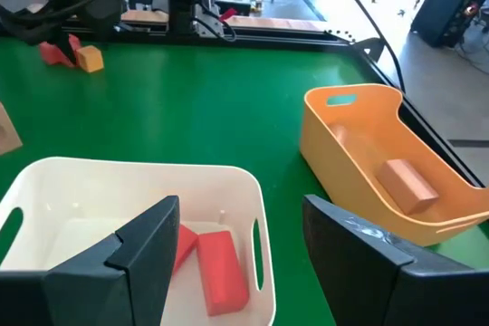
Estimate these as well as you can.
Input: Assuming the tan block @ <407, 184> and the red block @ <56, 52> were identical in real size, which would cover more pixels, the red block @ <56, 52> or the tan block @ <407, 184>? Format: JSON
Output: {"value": "the tan block"}
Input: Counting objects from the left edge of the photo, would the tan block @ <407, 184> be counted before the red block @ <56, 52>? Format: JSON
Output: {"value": "no"}
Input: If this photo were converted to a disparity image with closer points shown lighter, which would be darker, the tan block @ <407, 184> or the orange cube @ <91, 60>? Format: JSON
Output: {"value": "the orange cube"}
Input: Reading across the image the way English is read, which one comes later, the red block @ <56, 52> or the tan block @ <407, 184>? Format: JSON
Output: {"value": "the tan block"}
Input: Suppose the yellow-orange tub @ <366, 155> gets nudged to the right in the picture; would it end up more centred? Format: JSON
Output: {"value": "no"}
